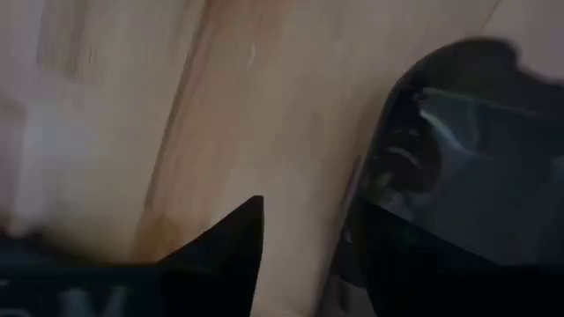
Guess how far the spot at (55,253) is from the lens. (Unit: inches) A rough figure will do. Looks like 8 inches.
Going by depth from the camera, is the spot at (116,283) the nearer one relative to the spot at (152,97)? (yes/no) yes
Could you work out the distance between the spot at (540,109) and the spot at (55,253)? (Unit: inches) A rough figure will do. I get 13 inches.
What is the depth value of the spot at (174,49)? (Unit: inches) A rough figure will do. Approximately 7 inches.
